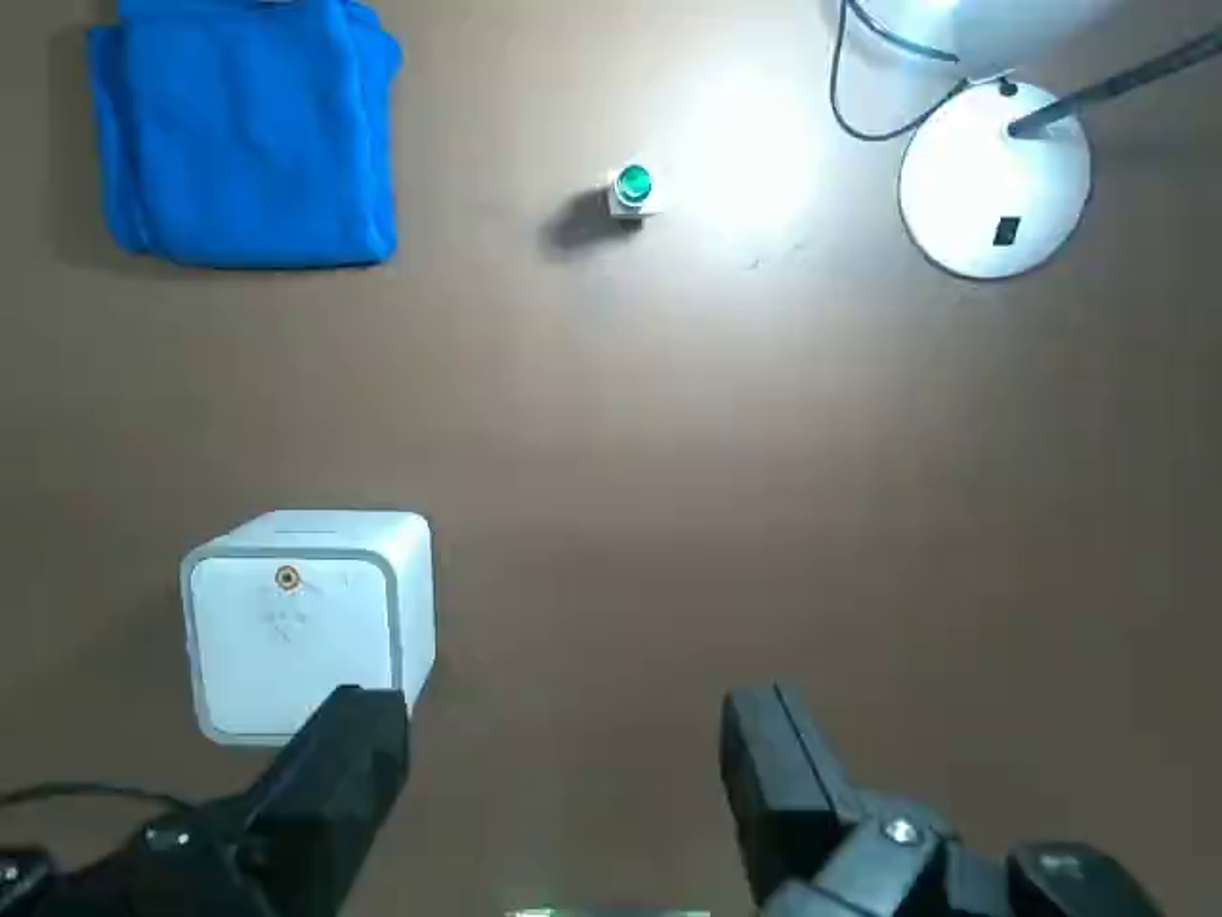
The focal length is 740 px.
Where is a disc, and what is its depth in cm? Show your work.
Pixel: (990, 201)
Edges: (936, 115), (1058, 250)
Apparent size = √((1058 − 936)² + (250 − 115)²) = 182 px
True size ≈ 13.8 cm
Distance = focal length × true size ÷ apparent size = 740 × 13.8 ÷ 182 = 56.1 cm
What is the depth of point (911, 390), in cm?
58.7
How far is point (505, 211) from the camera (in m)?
0.56
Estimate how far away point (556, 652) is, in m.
0.63
